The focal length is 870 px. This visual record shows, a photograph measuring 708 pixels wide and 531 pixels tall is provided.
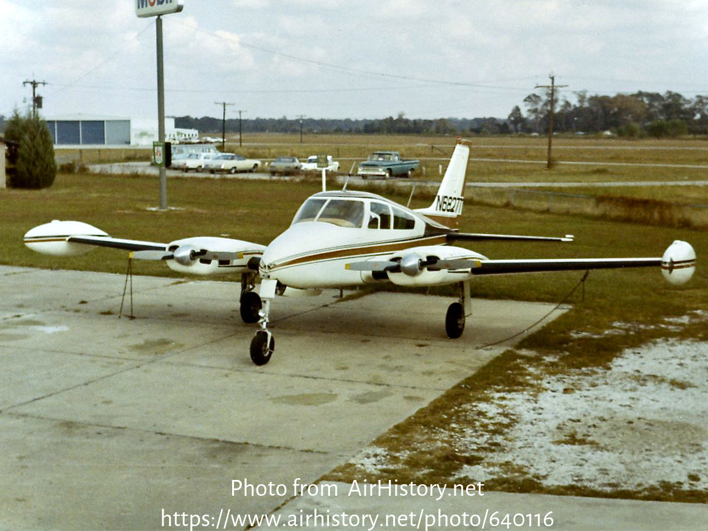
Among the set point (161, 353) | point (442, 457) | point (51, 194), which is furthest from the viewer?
point (51, 194)

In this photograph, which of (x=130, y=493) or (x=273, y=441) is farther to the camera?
(x=273, y=441)

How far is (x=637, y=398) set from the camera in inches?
437

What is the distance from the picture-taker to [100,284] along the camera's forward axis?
19650mm

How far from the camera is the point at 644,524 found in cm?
696

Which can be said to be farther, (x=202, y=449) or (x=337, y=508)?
(x=202, y=449)

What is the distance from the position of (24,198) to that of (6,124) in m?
10.8

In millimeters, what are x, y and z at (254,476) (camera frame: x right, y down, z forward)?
(-931, 1986, 8204)

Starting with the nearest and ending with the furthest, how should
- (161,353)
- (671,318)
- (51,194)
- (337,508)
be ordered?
(337,508)
(161,353)
(671,318)
(51,194)

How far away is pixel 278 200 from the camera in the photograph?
45227mm

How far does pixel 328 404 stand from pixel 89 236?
769cm

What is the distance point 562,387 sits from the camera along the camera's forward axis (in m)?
11.7

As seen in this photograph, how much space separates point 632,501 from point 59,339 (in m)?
9.69

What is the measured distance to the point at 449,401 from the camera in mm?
10890

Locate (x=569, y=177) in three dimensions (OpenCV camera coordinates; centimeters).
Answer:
(1760, -721, 7097)

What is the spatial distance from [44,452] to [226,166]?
212ft

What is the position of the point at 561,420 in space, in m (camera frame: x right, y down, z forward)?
(2.42, 1.81, 10.17)

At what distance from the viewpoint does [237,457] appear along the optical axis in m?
8.77

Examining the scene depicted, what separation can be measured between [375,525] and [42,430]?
4.39 m

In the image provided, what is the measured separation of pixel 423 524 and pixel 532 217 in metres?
31.6

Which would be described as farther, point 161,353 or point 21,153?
point 21,153

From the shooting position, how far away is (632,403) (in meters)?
10.9

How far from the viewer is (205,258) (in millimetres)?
14237
